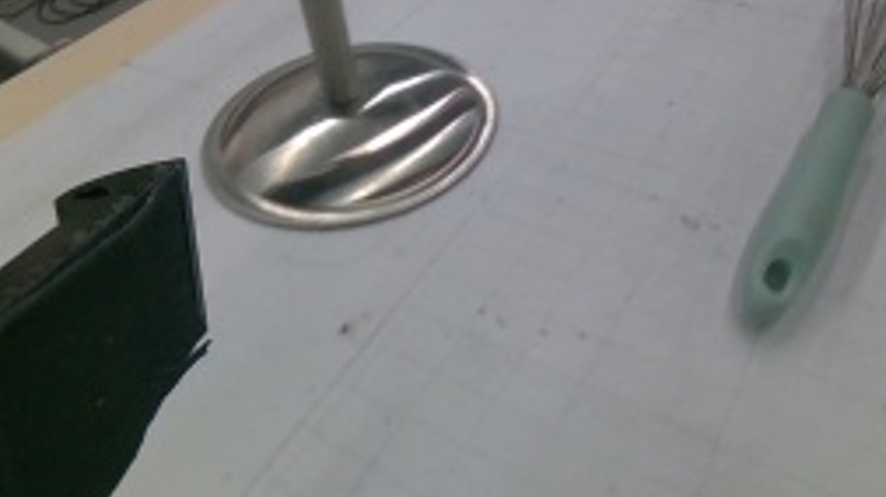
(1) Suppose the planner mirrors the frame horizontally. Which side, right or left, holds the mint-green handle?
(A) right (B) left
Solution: (B)
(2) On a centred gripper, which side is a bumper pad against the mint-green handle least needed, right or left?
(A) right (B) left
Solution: (B)
